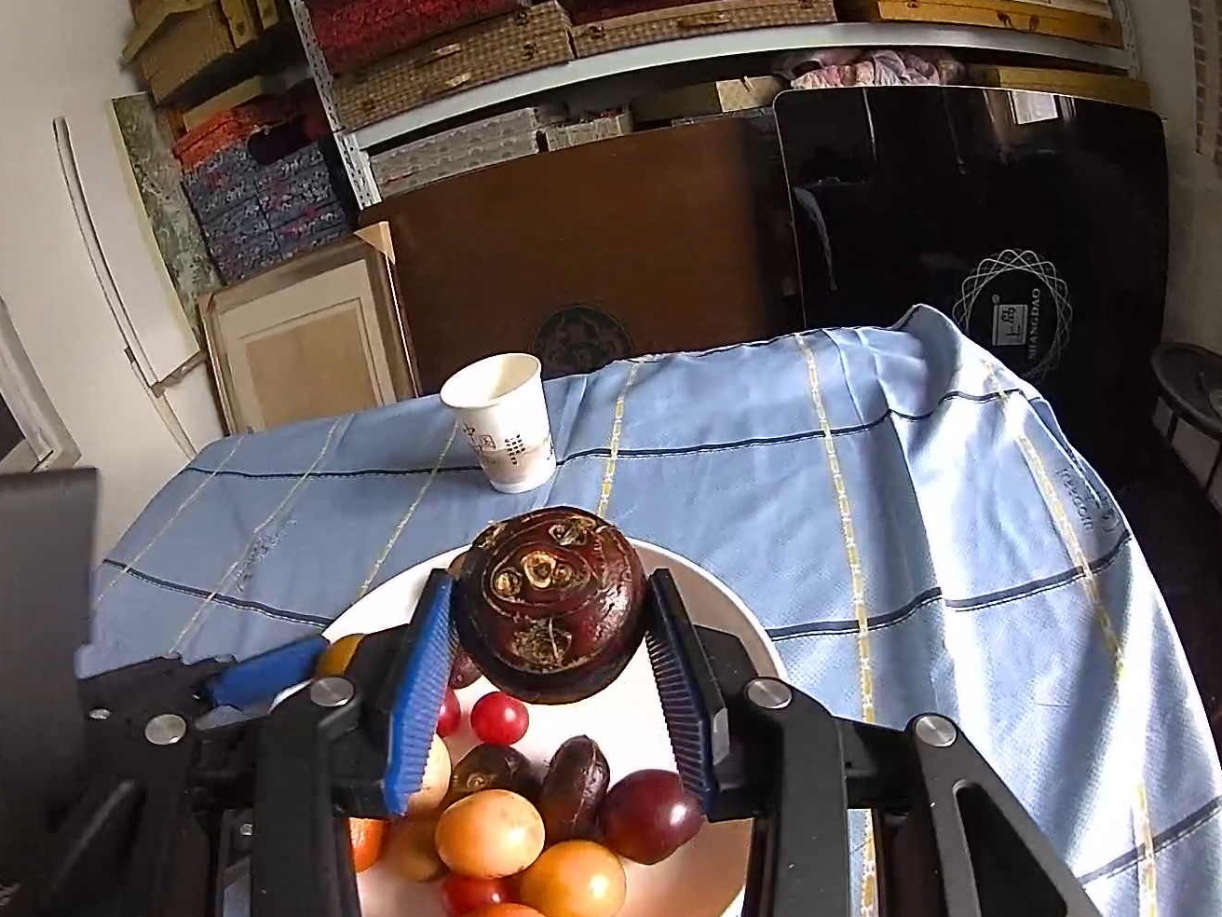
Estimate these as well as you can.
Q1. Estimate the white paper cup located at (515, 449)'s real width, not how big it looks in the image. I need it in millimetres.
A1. Roughly 59 millimetres

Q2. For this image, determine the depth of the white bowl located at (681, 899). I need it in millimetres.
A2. Roughly 159 millimetres

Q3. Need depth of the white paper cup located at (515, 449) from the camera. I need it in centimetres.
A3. Roughly 39.9 centimetres

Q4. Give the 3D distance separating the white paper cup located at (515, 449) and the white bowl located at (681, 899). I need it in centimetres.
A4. Roughly 30.1 centimetres

